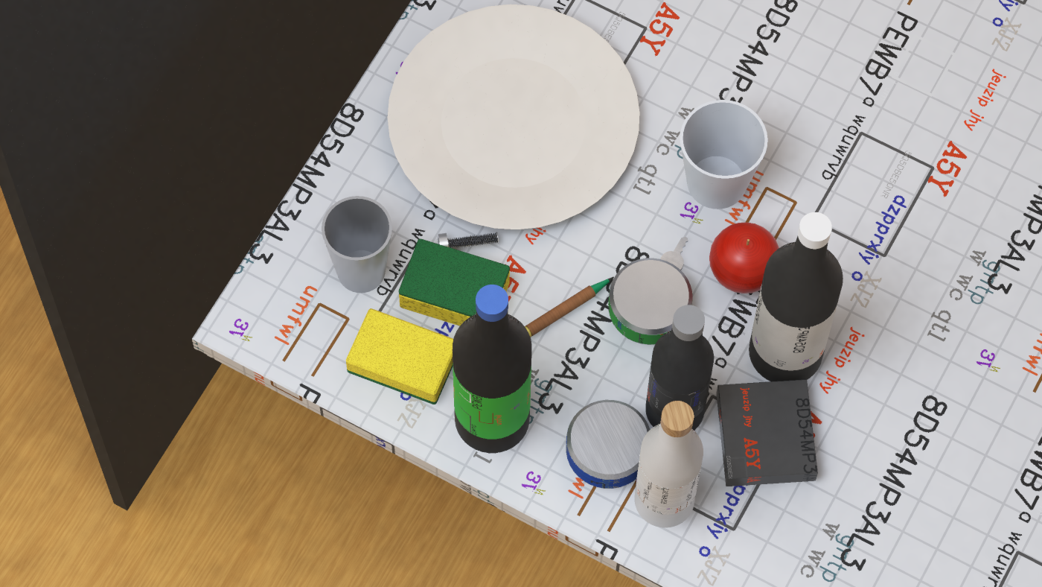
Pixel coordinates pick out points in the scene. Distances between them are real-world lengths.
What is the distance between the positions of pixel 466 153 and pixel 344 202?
0.615ft

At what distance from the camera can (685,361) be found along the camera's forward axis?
2.79 metres

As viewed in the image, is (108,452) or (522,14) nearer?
(522,14)

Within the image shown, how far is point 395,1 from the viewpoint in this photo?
12.245 feet

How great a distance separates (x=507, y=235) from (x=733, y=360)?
27.0cm

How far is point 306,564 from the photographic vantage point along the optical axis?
12.035ft

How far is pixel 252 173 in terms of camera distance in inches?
138.34

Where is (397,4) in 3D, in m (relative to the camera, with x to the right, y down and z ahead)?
(-0.158, -0.371, 3.748)

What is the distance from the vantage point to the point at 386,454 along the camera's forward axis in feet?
12.23

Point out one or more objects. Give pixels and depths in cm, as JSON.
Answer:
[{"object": "bottle", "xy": [796, 305], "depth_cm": 279.0}, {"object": "plate", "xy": [513, 116], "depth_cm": 308.2}]

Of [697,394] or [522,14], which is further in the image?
[522,14]

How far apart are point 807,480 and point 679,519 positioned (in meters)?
0.14

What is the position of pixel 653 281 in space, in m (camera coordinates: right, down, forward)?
(0.135, -0.012, 2.973)

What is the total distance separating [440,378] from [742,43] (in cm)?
51.1

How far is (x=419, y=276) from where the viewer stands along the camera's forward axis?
296.8 centimetres

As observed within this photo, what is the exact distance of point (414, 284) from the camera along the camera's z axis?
2964 mm

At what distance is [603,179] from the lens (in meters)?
3.04

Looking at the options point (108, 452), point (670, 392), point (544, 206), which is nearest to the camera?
point (670, 392)
